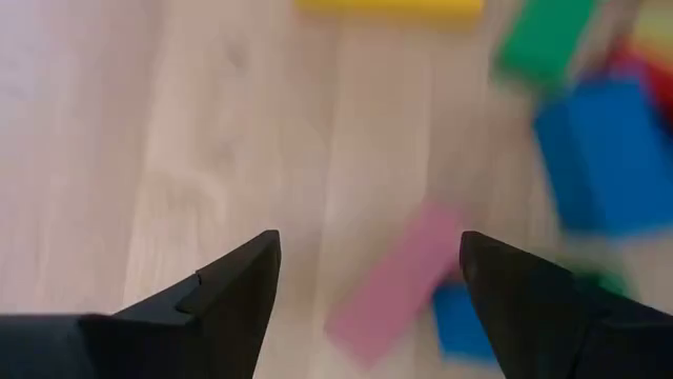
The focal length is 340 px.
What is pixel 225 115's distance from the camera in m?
0.172

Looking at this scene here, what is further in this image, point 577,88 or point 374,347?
point 374,347

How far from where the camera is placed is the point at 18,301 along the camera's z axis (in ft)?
0.562

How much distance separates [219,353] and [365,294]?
102mm

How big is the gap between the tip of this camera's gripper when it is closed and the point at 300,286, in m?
0.064

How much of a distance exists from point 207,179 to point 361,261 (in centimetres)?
8.6

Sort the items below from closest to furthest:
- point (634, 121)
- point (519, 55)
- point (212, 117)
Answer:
point (634, 121)
point (519, 55)
point (212, 117)

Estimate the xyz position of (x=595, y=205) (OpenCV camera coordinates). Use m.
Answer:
(0.098, 0.005, 0.129)

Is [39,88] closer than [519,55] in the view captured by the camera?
No

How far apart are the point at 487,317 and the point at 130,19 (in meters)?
0.218

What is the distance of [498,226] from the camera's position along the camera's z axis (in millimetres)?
156

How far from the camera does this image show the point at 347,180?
16.4cm

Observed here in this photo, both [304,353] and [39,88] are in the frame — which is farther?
[39,88]

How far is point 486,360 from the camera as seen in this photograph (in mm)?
146

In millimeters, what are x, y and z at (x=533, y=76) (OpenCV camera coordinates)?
(88, -53, 153)

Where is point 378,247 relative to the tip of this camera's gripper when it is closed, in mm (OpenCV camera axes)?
(8, 7, 50)

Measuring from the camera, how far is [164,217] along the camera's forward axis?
0.170m

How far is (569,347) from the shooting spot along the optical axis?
6.3 cm

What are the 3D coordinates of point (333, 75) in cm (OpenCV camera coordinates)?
(-0.3, -5.9, 17.0)

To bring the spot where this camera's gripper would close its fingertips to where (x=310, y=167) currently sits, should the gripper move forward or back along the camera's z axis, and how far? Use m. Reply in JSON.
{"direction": "forward", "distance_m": 0.057}

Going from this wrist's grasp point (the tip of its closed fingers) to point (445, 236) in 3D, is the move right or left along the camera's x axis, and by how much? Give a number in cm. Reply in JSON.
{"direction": "right", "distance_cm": 3.9}

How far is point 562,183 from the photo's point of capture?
0.481 ft

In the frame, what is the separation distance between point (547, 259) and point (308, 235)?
0.110m

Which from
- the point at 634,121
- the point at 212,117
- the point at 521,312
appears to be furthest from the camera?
the point at 212,117

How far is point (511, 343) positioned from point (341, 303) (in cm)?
8.9

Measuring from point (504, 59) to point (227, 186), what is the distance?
0.469 feet

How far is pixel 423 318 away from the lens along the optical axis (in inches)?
6.11
